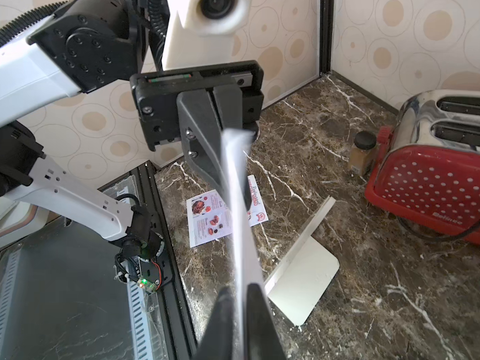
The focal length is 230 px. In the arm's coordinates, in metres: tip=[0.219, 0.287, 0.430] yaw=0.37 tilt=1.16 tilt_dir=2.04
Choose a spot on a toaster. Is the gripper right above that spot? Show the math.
Toaster: pixel (462, 137)
Spot straight below the gripper: (240, 297)
Gap right in the image ≈ 0.306 m
Gap up in the image ≈ 0.242 m
Image right, in the arm's axes = (cos(yaw), sin(yaw)) = (cos(0.37), sin(0.37)) = (0.932, 0.362)
Image up, in the arm's axes = (-sin(yaw), cos(yaw)) = (-0.362, 0.932)
Move = gap right * image right + gap up * image up = 0.306 * (0.932, 0.362) + 0.242 * (-0.362, 0.932) = (0.198, 0.336) m
New position = tip + move = (0.219, 0.287) + (0.198, 0.336) = (0.417, 0.623) m
Length of the move = sqrt(0.198^2 + 0.336^2) = 0.390 m
Lined up (within 0.02 m)? 0.390 >= 0.02, so no
